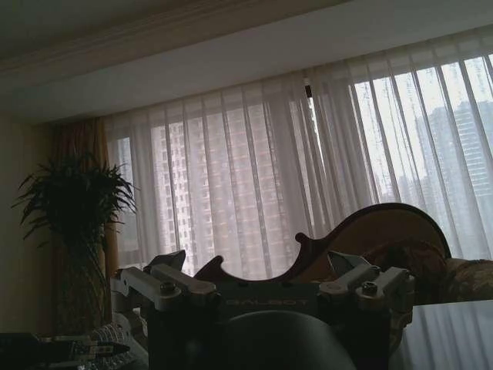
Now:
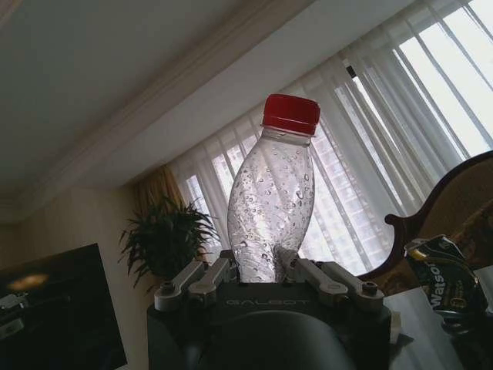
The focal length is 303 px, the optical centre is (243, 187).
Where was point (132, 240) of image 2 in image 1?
[35, 188]
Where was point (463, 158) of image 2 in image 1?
[373, 202]
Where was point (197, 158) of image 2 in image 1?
[136, 121]
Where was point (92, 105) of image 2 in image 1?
[29, 24]
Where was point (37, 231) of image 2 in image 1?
out of view
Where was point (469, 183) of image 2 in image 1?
[371, 224]
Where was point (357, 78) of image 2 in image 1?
[311, 99]
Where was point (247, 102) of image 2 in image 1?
[205, 84]
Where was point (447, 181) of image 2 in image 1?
[355, 217]
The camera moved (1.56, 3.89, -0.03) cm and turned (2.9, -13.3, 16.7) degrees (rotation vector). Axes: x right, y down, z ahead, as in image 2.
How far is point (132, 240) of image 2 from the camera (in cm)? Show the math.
In image 1: (35, 188)
Lens distortion: small
Corrected for the turn = (35, 188) rotated by (-2.9, 13.3, -16.7) degrees = (134, 246)
Disparity in y = 246 - 240 = 6 px, too small to triangulate
Depth by eye ≈ 219.9 cm
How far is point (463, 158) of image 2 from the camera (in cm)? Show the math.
In image 1: (373, 202)
Lens distortion: small
Corrected for the turn = (373, 202) rotated by (-2.9, 13.3, -16.7) degrees = (467, 166)
Disparity in y = 166 - 158 = 8 px, too small to triangulate
Depth by eye ≈ 202.9 cm
